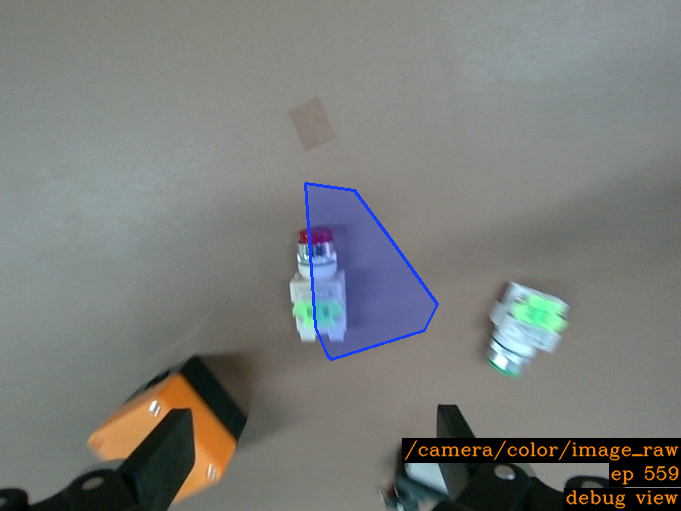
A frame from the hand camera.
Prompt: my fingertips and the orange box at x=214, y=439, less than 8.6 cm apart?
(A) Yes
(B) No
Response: B

